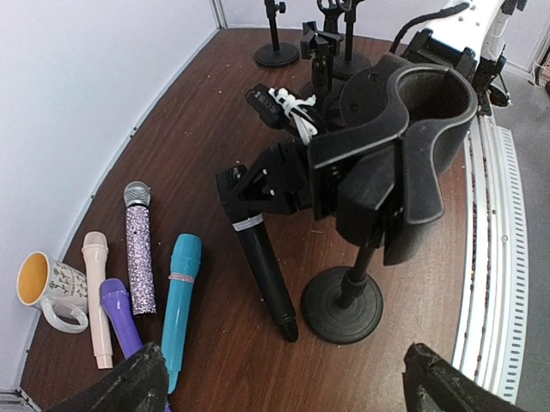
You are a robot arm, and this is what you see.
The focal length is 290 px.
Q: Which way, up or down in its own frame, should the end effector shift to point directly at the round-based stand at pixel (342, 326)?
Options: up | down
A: down
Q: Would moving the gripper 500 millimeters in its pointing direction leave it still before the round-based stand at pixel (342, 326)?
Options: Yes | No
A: No
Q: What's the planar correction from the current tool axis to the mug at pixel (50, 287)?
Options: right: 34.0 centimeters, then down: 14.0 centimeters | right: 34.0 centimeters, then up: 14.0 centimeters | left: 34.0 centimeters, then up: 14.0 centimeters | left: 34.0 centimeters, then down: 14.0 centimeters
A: left: 34.0 centimeters, then down: 14.0 centimeters
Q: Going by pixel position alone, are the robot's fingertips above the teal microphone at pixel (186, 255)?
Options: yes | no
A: no
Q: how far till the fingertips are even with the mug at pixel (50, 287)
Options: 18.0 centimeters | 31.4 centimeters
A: 18.0 centimeters
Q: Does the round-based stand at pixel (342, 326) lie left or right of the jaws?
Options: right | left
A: right
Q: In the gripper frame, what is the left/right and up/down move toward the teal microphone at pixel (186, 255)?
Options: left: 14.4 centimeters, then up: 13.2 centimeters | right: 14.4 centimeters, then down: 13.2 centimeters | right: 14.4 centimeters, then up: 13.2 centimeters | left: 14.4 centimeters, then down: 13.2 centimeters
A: left: 14.4 centimeters, then down: 13.2 centimeters
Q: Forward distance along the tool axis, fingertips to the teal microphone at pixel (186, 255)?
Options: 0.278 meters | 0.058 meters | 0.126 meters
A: 0.278 meters
